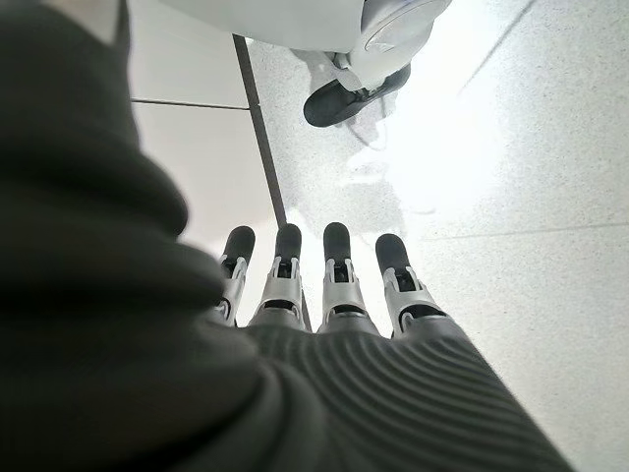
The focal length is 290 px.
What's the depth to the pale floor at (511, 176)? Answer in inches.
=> 17.9in
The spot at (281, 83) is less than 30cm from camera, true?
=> nope
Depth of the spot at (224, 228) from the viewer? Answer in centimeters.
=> 41.6cm
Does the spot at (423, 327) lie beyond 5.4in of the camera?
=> nope
